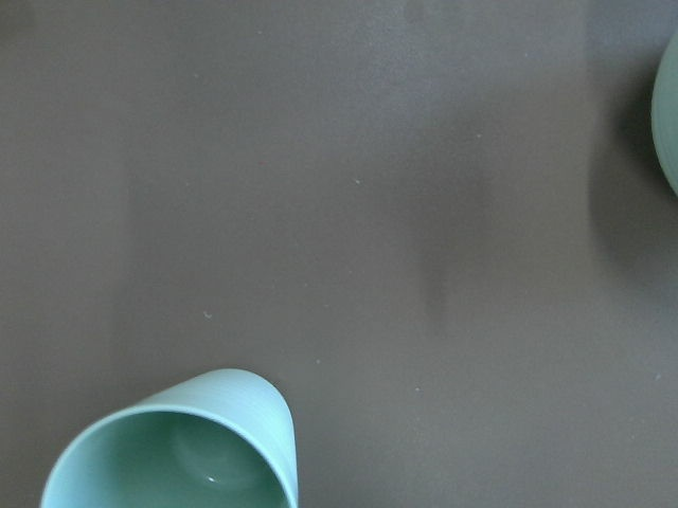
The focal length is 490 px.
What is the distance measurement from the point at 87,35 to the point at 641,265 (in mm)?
279

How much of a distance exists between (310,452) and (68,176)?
0.172 meters

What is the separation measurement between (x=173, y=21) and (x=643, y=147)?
22.6 centimetres

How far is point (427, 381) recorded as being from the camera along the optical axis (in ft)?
0.750

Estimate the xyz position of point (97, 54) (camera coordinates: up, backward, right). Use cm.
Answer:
(9.2, -22.7, -11.3)

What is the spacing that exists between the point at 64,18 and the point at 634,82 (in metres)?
0.267

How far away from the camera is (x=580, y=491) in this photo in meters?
0.229

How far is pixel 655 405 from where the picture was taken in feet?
0.749

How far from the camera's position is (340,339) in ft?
0.750

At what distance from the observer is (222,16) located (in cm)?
22.7

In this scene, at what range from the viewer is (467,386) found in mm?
229

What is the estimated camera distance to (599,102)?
0.227m

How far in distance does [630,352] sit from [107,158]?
260 millimetres

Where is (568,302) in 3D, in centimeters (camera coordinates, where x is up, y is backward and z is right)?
(-2.3, -22.8, 10.6)

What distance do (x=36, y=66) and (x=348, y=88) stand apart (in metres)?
0.146

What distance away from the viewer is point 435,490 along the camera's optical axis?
229mm

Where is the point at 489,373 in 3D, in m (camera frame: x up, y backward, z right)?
(-0.056, -0.229, 0.070)

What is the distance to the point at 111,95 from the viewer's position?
0.228 metres
